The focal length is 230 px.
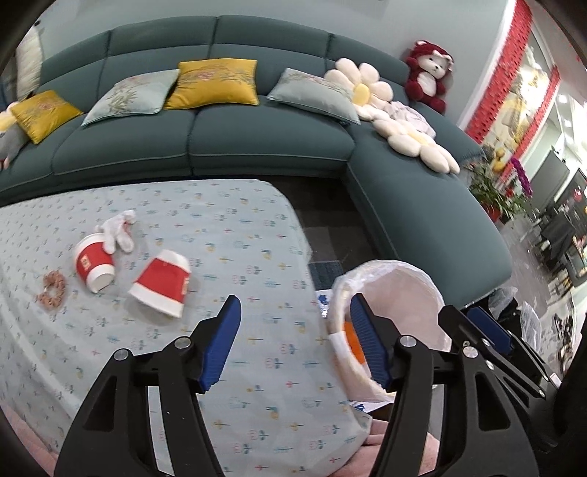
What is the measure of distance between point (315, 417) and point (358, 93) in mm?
1526

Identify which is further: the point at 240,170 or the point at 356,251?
the point at 356,251

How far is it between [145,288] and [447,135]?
5.587 ft

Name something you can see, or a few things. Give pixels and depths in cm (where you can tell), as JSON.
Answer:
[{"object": "pink scrunchie", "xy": [52, 290]}, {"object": "teal corner sofa", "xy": [264, 143], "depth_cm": 81.4}, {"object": "table", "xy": [239, 228], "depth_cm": 40.8}, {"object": "crumpled white tissue", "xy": [118, 229], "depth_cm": 28.8}, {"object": "white-lined trash bin", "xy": [393, 294], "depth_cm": 44.7}]

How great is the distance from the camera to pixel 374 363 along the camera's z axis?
3.21 inches

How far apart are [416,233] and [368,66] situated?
4.054 ft

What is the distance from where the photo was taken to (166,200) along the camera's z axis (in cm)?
40.9

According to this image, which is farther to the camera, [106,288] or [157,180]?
[157,180]

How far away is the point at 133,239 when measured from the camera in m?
0.336

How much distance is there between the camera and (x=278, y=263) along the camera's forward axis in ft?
1.242

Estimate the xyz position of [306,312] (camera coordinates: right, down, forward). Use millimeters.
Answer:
(18, 112, 333)

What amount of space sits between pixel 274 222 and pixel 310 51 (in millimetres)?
1308

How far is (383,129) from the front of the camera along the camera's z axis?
93.6 cm

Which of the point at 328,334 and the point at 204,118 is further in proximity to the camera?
the point at 204,118

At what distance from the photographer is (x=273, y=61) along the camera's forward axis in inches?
39.68

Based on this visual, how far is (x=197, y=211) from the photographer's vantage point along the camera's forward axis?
410mm

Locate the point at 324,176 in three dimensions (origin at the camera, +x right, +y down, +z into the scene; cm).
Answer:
(14.5, -29.7, 104.2)

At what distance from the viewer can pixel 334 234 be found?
1082 millimetres
